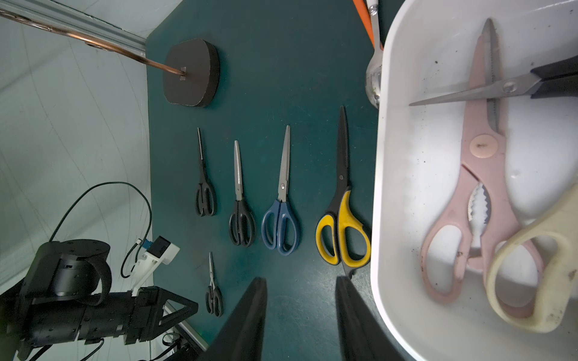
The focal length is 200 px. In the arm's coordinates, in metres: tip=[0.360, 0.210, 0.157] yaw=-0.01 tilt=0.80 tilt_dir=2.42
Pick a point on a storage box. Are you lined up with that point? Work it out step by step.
Storage box: pixel (403, 218)
Where the gripper would land, going straight down: (385, 233)
Error right in the picture ≈ 0.020 m
Error up in the picture ≈ 0.019 m
Picture right, in the arm's axes = (cos(yaw), sin(yaw)) = (cos(-0.01), sin(-0.01)) = (1.000, -0.010)
Picture up, in the arm's axes = (-sin(yaw), cos(yaw)) = (0.010, 1.000)
Move = error right × picture right + error up × picture up = 0.020 × (1.000, -0.010) + 0.019 × (0.010, 1.000) = (0.020, 0.019) m
Goal = tip + move = (0.360, 0.210) + (0.020, 0.019) = (0.380, 0.229) m
Distance to move = √(0.020² + 0.019²) = 0.028 m
Lined up (within 0.02 m)? 0.028 ≥ 0.02, so no
